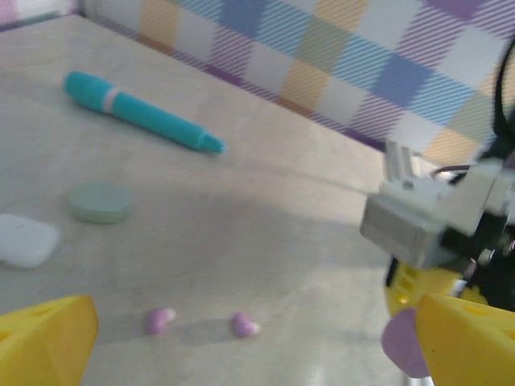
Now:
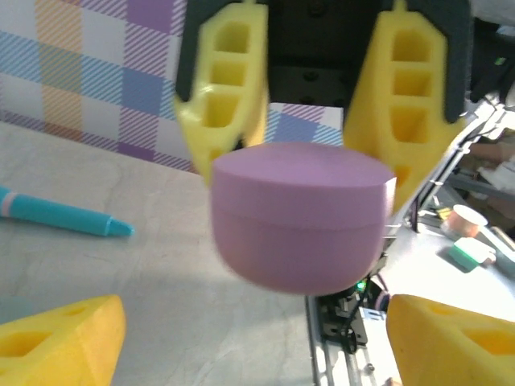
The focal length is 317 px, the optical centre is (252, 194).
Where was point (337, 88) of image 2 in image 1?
moved
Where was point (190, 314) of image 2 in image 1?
[276, 242]
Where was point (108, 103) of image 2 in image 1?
[205, 19]
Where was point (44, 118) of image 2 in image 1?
[139, 29]
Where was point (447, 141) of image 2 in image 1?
moved
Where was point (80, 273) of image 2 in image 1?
[172, 179]
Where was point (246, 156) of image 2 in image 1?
moved
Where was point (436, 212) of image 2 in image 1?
out of view
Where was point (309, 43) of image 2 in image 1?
moved
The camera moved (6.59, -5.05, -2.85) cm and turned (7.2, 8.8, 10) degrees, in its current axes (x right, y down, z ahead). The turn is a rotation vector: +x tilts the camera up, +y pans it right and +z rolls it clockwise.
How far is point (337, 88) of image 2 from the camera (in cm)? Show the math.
Match in image 1: it moved, so can't triangulate
Depth by eye: about 14.1 cm
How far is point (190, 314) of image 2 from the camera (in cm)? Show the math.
Match in image 1: (276, 242)
Lens distortion: small
Without the rotation = (276, 242) rotated by (-7.2, -8.8, -10) degrees = (239, 283)
Disparity in x = 239 - 190 = 49 px
Pixels from centre = 239 - 252 = -13 px
Depth = (focal length * move right - pixels from centre * move ahead) / disparity = (317 * 6.59 - (-13) * (-2.85)) / 49 = (2089.03 - 37.05) / 49 = 2051.98 / 49 = 41.9 cm
